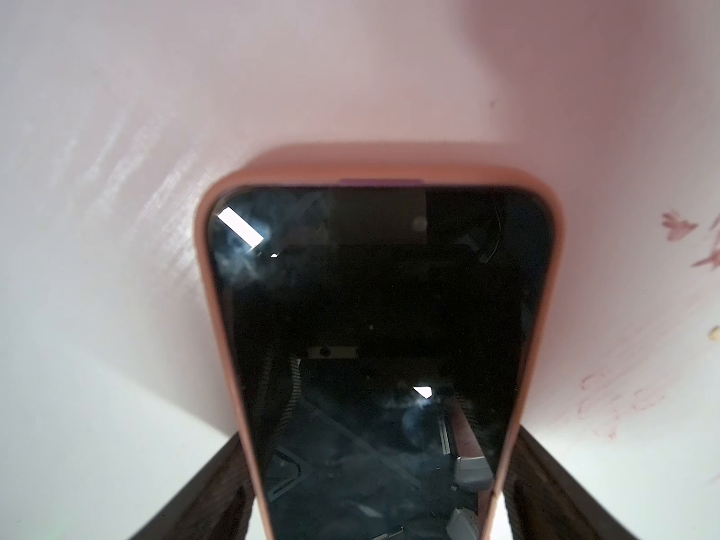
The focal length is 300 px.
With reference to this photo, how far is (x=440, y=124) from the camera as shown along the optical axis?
6.0 cm

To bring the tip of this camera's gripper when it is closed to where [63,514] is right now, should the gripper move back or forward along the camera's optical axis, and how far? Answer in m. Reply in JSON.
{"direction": "forward", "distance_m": 0.018}

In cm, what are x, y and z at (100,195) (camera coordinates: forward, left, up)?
(6.7, 5.4, 1.5)

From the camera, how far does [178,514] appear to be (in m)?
0.07

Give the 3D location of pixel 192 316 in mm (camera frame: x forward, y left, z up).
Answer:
(79, 42, -11)

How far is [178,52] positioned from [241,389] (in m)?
0.07

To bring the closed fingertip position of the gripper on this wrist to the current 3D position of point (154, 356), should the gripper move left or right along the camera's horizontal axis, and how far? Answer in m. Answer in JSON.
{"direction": "left", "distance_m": 0.061}

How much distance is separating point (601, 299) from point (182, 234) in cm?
10.4

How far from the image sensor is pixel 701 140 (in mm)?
59

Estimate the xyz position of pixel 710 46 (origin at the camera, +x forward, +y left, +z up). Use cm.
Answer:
(5.3, -6.7, 4.0)

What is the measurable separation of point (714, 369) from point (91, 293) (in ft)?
0.56

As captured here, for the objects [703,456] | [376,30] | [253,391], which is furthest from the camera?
[703,456]

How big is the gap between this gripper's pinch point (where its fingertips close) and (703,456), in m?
0.11

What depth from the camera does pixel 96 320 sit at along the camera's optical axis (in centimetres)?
8.0

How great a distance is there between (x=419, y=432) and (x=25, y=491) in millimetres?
132

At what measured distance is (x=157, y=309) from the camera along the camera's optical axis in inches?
3.10

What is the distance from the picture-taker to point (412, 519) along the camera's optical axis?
0.10 meters

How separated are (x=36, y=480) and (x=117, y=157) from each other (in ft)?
0.36

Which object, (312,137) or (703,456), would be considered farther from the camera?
(703,456)

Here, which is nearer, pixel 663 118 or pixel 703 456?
pixel 663 118

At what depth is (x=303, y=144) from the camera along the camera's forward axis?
62 millimetres

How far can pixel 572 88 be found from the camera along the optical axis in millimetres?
57

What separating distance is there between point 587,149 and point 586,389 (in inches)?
2.62

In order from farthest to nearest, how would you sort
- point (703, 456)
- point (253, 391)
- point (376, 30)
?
point (703, 456)
point (253, 391)
point (376, 30)

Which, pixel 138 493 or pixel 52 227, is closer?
pixel 52 227

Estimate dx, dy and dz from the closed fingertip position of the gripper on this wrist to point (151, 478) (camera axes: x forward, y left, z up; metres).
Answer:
(0.009, 0.075, -0.014)

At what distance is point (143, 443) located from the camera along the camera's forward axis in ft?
0.32
